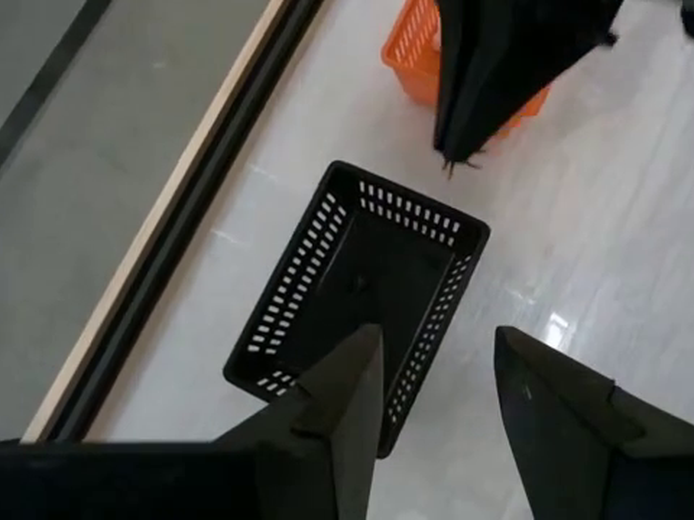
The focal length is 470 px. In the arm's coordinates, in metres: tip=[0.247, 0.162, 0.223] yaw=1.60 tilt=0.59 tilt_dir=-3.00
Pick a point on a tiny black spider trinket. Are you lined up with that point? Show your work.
Tiny black spider trinket: pixel (454, 155)
Going straight down, the gripper lands at: (437, 367)
Error right in the picture ≈ 0.010 m
Error up in the picture ≈ 0.091 m
Picture right, in the arm's axes = (cos(yaw), sin(yaw)) = (cos(1.60), sin(1.60)) = (-0.029, 1.000)
Picture up, in the arm's axes = (-sin(yaw), cos(yaw)) = (-1.000, -0.029)
Move = error right · picture right + error up · picture up = 0.010 · (-0.029, 1.000) + 0.091 · (-1.000, -0.029) = (-0.091, 0.007) m
Goal = tip + move = (0.247, 0.162) + (-0.091, 0.007) = (0.156, 0.169) m
Distance to move = √((-0.091)² + 0.007²) = 0.091 m
Lined up (within 0.02 m)? 0.091 ≥ 0.02, so no
